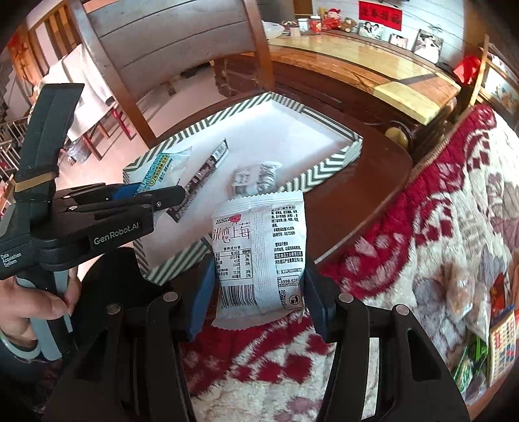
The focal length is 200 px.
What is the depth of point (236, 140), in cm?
32.6
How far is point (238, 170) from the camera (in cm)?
26.4
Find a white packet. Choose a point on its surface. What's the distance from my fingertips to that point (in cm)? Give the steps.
Where the fingertips would meet: pixel (258, 267), depth ≈ 12.9 cm
White packet: pixel (258, 233), depth ≈ 11.3 cm
Ahead = object depth − fingertip depth = 11.3 − 12.9 = -1.6 cm
Right of the fingertips ≈ 0.0 cm
Down from the fingertips ≈ -2.5 cm
Straight-line distance = √(ahead² + right² + down²) = √((-1.6)² + 0.0² + (-2.5)²) = 3.0 cm
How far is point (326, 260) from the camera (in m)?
0.21
